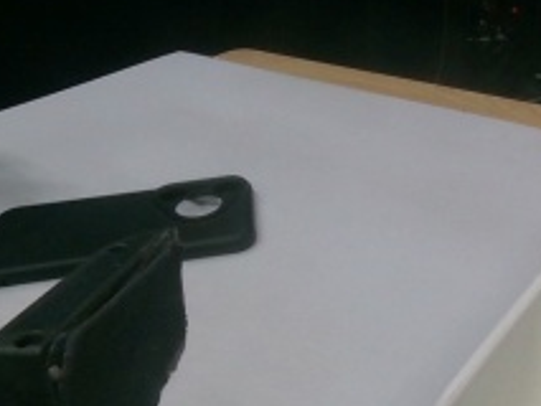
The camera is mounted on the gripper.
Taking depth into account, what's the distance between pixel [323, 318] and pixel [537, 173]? approx. 0.197m
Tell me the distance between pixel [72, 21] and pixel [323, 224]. approx. 1.064m
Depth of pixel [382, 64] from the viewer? approx. 1.599m
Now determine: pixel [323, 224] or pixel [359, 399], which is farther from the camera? pixel [323, 224]
